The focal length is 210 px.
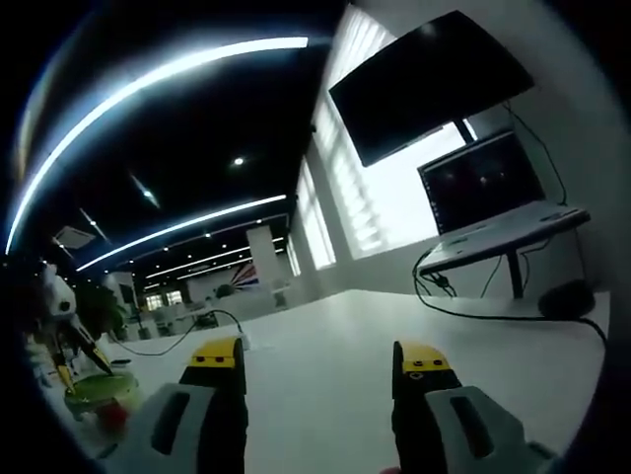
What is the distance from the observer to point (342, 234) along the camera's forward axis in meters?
2.383

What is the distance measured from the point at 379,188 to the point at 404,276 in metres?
0.668

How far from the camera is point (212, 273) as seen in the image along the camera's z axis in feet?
15.838

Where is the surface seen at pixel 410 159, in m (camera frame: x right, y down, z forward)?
(0.475, -0.488, 1.065)

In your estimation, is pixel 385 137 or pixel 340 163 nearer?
pixel 385 137

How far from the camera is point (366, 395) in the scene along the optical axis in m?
0.202

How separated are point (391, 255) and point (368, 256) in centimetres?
40.9

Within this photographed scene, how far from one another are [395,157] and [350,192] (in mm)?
788

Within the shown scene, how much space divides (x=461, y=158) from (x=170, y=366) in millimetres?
1053

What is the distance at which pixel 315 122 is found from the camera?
2.307m

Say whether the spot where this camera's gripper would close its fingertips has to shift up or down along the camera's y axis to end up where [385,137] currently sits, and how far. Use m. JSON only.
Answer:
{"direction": "up", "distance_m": 0.371}

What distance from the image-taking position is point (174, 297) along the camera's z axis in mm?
4285

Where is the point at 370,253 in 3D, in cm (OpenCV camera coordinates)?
(37.7, 8.1, 183.9)

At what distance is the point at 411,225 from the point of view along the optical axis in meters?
1.221

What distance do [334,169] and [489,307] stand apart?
2.101 meters

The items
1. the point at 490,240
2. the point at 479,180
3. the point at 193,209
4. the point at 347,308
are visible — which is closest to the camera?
the point at 490,240

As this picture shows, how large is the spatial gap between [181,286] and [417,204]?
18.649 ft

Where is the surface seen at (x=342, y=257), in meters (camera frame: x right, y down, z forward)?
(0.178, 0.159, 2.549)

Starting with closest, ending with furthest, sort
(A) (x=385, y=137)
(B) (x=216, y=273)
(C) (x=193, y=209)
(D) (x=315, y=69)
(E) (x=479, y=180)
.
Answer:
(E) (x=479, y=180), (A) (x=385, y=137), (D) (x=315, y=69), (C) (x=193, y=209), (B) (x=216, y=273)

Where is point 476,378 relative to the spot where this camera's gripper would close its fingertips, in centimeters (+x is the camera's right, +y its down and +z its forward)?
(14.6, 8.7, 1.6)

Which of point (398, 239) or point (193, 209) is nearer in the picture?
point (398, 239)

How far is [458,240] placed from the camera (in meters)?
0.430

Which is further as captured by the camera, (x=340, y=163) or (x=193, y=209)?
(x=193, y=209)

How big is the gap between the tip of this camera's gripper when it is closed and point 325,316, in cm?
61.4

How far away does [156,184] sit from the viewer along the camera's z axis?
2.357 meters

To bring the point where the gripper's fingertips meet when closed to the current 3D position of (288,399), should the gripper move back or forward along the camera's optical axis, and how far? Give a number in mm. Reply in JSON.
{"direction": "forward", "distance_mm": 102}

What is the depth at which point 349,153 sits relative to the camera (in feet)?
5.768
